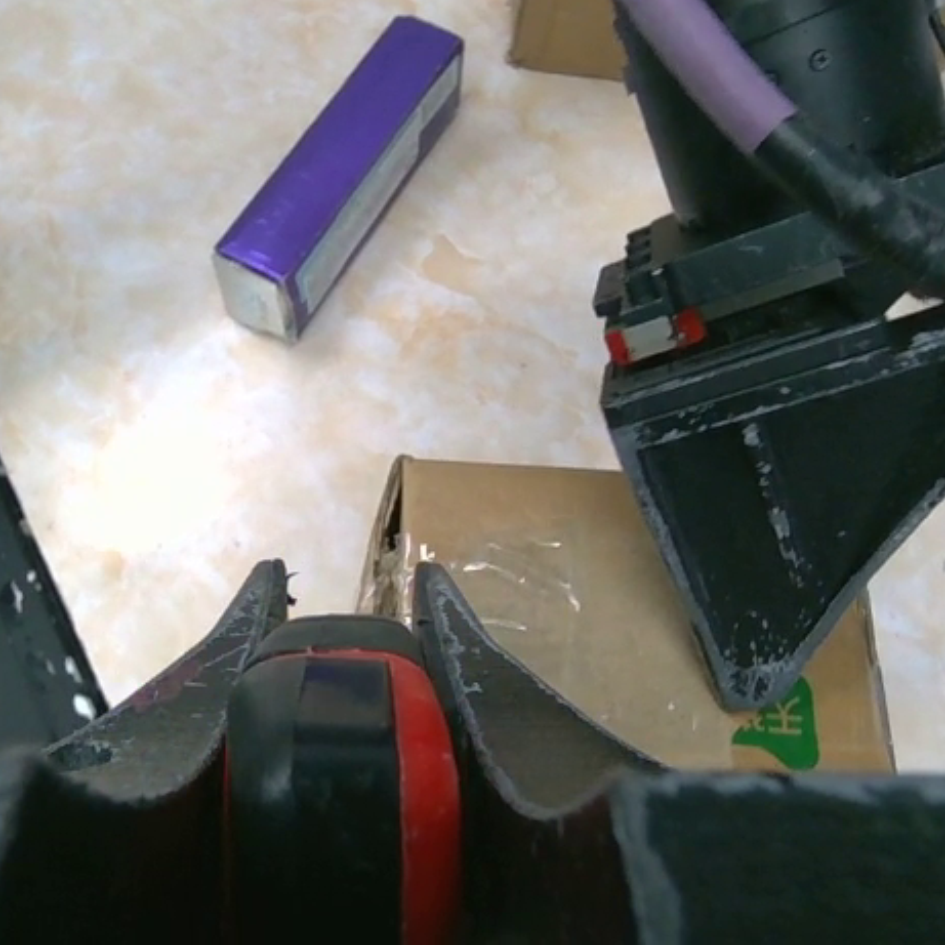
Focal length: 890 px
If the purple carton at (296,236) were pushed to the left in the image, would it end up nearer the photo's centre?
no

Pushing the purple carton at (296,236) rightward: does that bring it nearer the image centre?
yes

